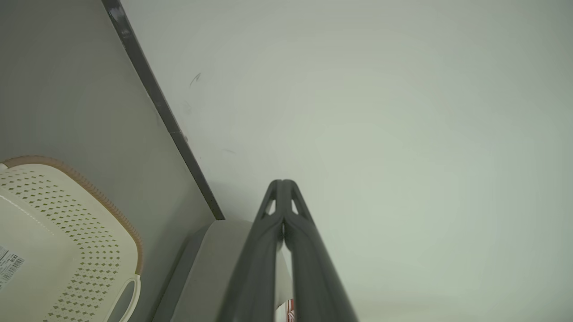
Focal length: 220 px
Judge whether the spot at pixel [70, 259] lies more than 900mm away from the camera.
no
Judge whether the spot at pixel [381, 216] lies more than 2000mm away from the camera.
no
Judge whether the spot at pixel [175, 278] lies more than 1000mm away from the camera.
no
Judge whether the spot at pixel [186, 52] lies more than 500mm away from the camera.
yes
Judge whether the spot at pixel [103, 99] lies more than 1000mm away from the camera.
no
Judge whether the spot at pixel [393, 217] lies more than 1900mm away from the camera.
no
